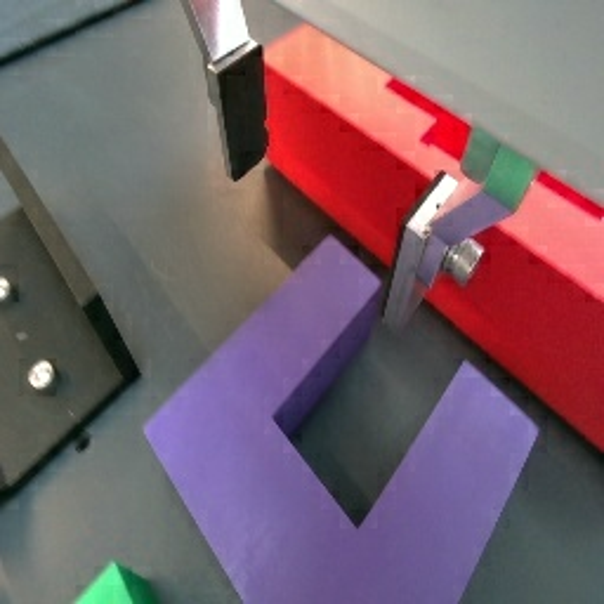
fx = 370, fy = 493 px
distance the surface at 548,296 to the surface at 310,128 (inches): 4.8
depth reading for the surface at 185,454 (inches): 4.9
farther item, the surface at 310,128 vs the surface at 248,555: surface at 310,128
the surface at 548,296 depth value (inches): 5.4
